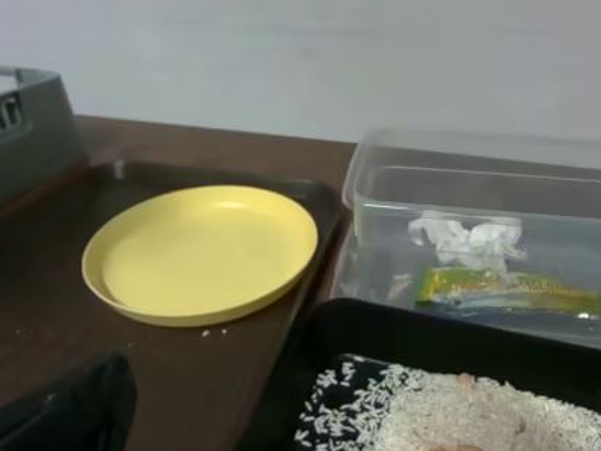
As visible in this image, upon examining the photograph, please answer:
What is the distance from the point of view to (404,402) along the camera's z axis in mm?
274

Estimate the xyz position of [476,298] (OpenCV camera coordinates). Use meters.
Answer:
(0.127, 0.053, 0.329)

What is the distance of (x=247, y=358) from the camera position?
316 mm

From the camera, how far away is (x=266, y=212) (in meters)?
0.457

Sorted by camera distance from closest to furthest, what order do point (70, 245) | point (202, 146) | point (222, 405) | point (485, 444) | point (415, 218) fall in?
point (485, 444)
point (222, 405)
point (415, 218)
point (70, 245)
point (202, 146)

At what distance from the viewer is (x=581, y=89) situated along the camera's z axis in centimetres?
48.7

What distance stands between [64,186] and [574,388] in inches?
19.98

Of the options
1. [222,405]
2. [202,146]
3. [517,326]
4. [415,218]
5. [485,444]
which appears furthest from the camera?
[202,146]

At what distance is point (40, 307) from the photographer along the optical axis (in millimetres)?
372

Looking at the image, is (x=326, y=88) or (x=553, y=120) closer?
(x=553, y=120)

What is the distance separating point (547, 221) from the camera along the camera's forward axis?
1.254 feet

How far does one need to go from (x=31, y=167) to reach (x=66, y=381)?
0.532m

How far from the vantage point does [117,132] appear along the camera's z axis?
674 millimetres

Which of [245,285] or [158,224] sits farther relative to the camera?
[158,224]

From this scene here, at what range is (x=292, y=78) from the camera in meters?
0.597

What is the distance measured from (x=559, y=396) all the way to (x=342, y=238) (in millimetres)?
215

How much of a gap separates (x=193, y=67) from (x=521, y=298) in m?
0.501

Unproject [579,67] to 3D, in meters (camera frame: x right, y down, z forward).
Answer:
(0.303, -0.171, 0.477)

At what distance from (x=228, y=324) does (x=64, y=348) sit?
106mm

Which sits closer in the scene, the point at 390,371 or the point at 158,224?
the point at 390,371

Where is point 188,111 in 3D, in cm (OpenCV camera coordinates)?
(-15.1, -15.7, 67.2)

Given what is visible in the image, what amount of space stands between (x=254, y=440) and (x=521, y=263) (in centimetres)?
23.2

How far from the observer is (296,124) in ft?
2.058
